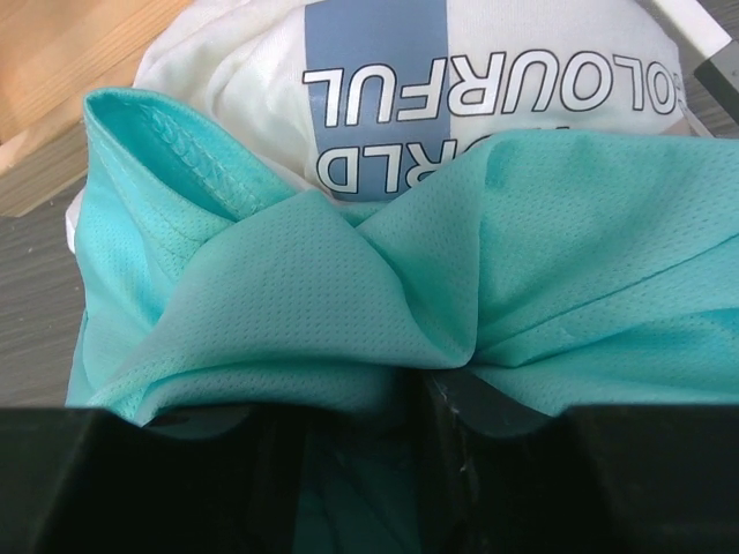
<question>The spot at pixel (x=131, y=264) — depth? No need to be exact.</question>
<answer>about 14 cm</answer>
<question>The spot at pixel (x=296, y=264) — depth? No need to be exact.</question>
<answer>about 10 cm</answer>
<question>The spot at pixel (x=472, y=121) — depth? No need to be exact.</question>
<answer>about 12 cm</answer>
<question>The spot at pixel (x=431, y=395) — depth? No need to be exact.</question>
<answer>about 9 cm</answer>
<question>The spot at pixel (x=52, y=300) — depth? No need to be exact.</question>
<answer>about 35 cm</answer>
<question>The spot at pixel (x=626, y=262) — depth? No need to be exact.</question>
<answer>about 11 cm</answer>
